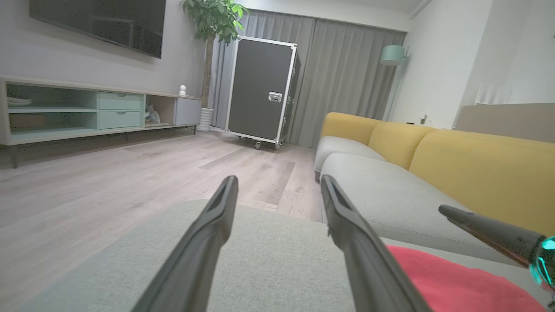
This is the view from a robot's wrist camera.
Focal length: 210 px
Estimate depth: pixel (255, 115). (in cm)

The camera is separated from pixel (255, 115) by 262.7 cm.

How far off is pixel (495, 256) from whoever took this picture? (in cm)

Measured from the camera, pixel (495, 256) is 56.5 cm away.

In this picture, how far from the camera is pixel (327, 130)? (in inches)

Pixel (327, 130) is at a depth of 110.9 in.

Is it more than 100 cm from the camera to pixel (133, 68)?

yep

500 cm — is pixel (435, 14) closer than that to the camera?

yep

